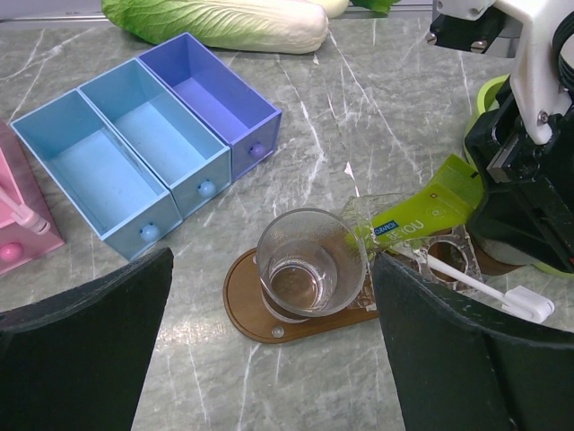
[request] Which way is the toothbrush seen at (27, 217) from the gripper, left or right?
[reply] Left.
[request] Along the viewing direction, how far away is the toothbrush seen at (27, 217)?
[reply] The toothbrush seen at (27, 217) sits about 30.0 centimeters away.
